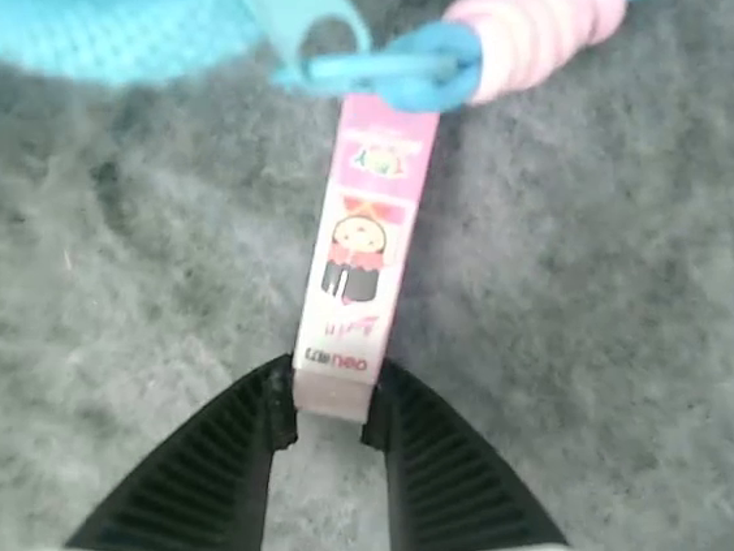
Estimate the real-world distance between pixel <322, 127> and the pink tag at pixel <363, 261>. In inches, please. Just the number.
1.1

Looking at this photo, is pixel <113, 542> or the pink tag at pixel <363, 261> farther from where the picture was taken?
pink tag at pixel <363, 261>

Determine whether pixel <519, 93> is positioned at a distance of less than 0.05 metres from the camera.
no

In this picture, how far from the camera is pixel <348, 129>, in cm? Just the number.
10.0

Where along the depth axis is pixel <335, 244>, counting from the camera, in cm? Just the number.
10.5

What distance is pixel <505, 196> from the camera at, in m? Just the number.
0.120

